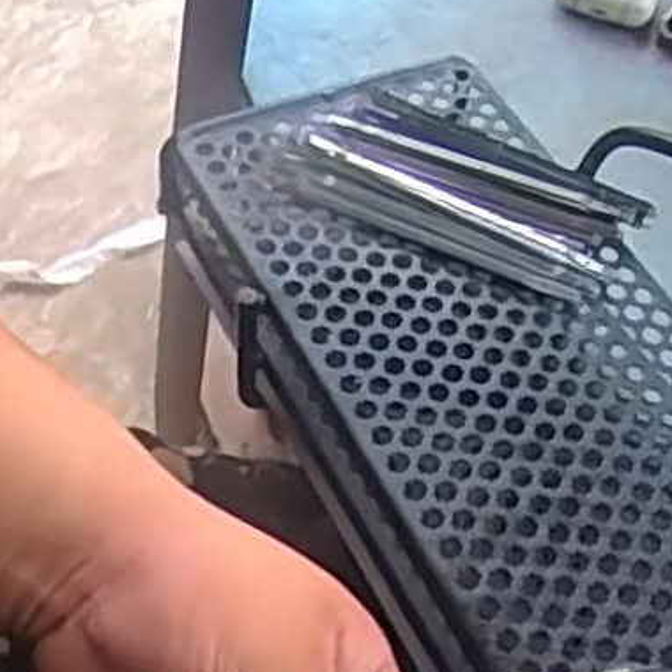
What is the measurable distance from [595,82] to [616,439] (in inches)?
11.98

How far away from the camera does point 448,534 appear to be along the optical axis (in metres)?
0.39

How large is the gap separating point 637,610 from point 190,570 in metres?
0.15

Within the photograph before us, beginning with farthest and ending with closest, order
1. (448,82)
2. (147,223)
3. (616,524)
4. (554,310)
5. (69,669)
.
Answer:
(147,223) > (448,82) > (554,310) > (616,524) > (69,669)

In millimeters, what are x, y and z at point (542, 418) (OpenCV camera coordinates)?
(74, 30, 420)

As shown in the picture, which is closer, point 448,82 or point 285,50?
point 448,82

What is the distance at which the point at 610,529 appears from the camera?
0.39 metres

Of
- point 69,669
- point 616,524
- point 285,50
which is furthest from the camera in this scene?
point 285,50

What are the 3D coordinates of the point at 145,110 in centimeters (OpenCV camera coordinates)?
(-18.7, -22.5, 119.7)

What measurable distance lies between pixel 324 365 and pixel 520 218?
10.2cm

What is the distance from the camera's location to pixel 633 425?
41.9 cm

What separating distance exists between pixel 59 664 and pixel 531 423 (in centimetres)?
17.7

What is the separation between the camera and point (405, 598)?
42.5 centimetres

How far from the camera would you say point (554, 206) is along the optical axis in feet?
1.53

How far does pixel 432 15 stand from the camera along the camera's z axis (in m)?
0.66

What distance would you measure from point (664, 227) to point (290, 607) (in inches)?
13.52

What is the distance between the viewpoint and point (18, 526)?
0.34m

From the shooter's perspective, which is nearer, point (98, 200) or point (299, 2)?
point (299, 2)

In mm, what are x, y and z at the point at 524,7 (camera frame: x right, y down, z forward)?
(107, -186, 662)

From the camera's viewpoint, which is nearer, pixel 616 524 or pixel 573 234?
pixel 616 524

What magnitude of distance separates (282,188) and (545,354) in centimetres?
12.8

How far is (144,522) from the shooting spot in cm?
33.9

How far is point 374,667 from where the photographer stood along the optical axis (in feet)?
1.11
